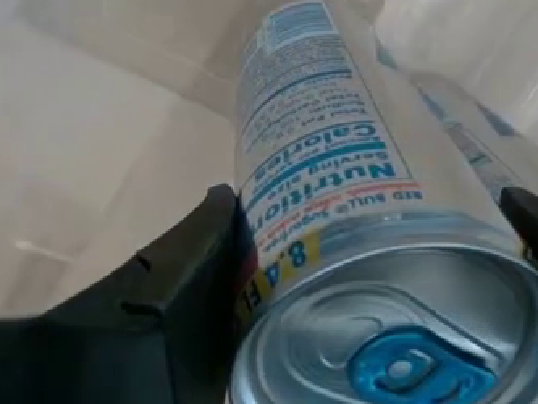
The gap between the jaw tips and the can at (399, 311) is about 3.1 centimetres.
